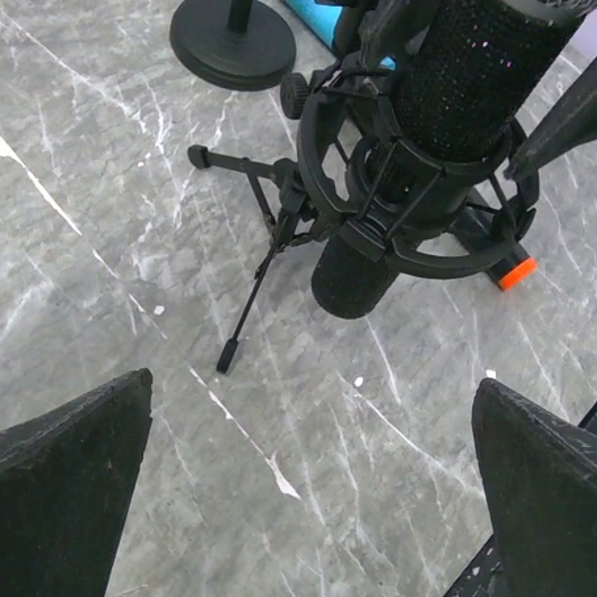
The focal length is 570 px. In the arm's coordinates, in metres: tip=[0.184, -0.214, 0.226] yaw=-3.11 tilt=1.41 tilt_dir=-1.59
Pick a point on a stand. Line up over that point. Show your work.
Stand: pixel (232, 40)
Spot straight below the gripper: (213, 524)
Offset right in the picture ≈ -0.033 m, ignoring height (the point only appears right of the landing spot because of the viewpoint)
Offset up in the picture ≈ 0.388 m
Picture right, in the arm's axes = (cos(yaw), sin(yaw)) = (cos(-3.11), sin(-3.11)) = (-1.000, -0.032)
Picture up, in the arm's axes = (-sin(yaw), cos(yaw)) = (0.032, -1.000)
Move = offset right · picture right + offset up · picture up = -0.033 · (-1.000, -0.032) + 0.388 · (0.032, -1.000) = (0.045, -0.387) m
New position = tip + move = (0.184, -0.214) + (0.045, -0.387) = (0.229, -0.601) m
Distance to move = √(0.045² + (-0.387)²) = 0.390 m
Lined up before moving (within 0.02 m)? 0.390 ≥ 0.02, so no
